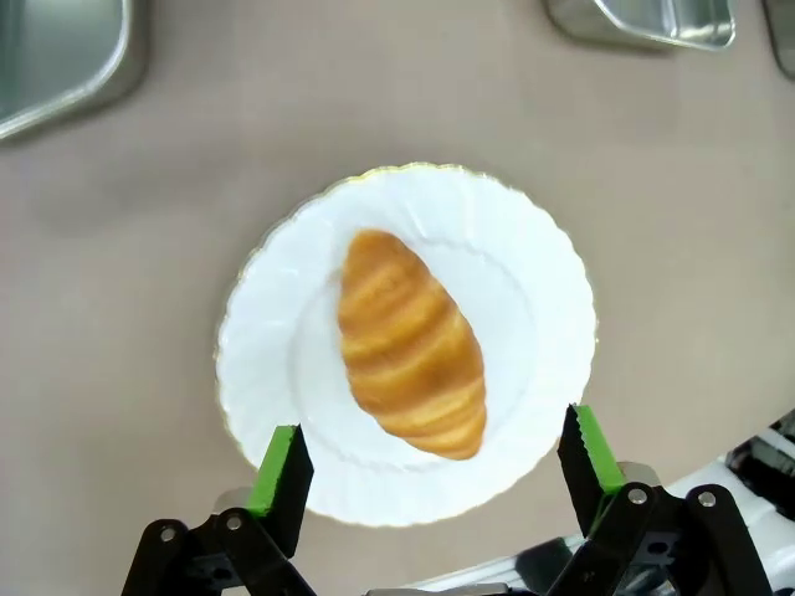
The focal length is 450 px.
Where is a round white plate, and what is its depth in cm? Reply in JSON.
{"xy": [512, 270], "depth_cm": 24.8}
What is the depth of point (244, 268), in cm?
22.5
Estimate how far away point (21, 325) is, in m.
0.201
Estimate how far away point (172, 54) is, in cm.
18.6
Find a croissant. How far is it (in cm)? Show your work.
Position in the image: (413, 359)
Opposite edges: (342, 353), (474, 337)
Apparent span = √((474 − 342)² + (353 − 337)²) = 133 px
True span ≈ 6.6 cm
Distance = focal length × true span ÷ apparent span = 450 × 6.6 ÷ 133 = 22.3 cm
